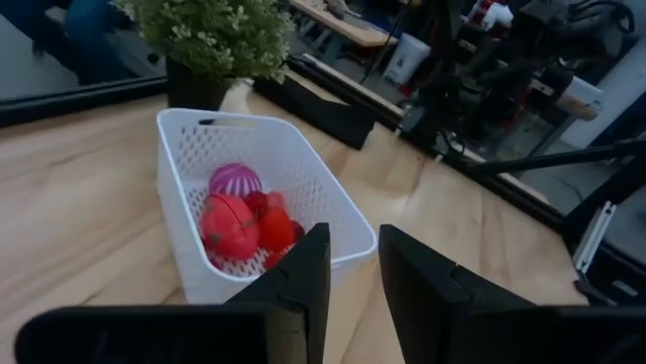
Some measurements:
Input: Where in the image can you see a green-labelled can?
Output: No green-labelled can visible
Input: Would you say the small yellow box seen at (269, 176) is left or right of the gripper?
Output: Small yellow box not found
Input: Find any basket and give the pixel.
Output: (315, 192)
